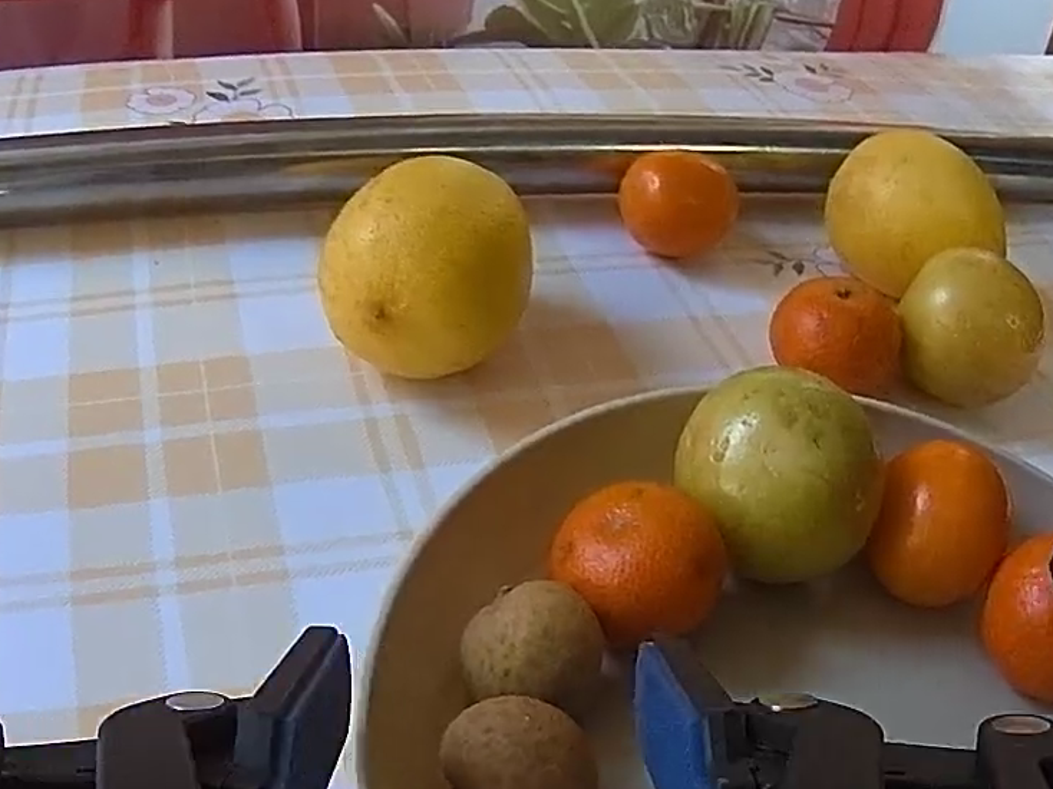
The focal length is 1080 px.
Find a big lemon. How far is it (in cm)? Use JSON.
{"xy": [422, 274], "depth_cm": 25.6}
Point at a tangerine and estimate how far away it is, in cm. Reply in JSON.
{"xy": [646, 558], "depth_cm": 20.5}
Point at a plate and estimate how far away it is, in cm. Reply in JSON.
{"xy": [837, 636], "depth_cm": 22.8}
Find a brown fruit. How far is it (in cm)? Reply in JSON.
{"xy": [518, 759], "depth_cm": 17.3}
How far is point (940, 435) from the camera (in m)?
0.252
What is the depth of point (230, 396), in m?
0.274
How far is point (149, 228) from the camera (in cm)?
32.5
